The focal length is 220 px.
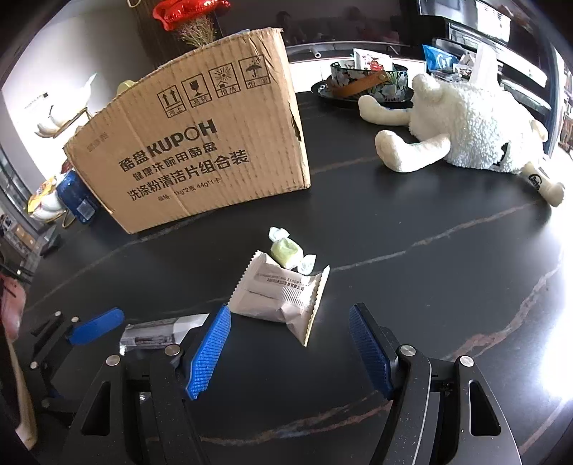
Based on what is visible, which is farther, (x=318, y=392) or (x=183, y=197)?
(x=183, y=197)

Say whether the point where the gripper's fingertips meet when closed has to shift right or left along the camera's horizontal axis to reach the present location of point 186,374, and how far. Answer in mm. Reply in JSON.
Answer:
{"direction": "left", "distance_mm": 38}

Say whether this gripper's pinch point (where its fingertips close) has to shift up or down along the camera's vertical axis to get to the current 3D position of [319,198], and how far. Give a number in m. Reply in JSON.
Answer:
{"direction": "up", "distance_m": 0.081}

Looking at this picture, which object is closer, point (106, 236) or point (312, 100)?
point (106, 236)

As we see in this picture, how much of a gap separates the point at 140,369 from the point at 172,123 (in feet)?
0.527

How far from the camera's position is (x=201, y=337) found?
3.24 inches

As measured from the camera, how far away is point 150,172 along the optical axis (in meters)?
0.163

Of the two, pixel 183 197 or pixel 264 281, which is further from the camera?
pixel 183 197

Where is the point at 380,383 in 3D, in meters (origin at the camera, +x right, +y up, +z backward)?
(0.034, -0.052, -0.067)

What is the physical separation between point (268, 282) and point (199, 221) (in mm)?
123

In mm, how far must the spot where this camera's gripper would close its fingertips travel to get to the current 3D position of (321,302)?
27

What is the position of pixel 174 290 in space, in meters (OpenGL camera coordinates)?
(-0.103, -0.039, -0.175)

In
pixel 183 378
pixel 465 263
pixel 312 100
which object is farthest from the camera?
pixel 312 100

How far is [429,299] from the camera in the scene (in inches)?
5.09

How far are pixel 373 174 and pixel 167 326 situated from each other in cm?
23.3

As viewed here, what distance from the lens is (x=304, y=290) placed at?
0.125 meters

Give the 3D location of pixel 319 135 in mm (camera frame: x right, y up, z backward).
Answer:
(39, 149, -269)

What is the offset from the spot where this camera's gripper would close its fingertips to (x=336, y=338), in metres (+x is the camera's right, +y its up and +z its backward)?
(0.029, -0.022, -0.001)

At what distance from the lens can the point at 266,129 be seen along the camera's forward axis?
0.148m

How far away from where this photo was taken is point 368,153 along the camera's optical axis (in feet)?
0.753

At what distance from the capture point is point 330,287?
5.95 inches

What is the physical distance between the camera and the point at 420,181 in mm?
191

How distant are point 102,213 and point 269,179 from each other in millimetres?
350

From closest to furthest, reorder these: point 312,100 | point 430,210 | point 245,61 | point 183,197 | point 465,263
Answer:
point 245,61 < point 465,263 < point 430,210 < point 183,197 < point 312,100

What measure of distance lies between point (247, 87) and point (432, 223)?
0.180 metres

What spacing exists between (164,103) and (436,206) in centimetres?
24.3

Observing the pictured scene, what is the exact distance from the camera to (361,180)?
0.673 ft
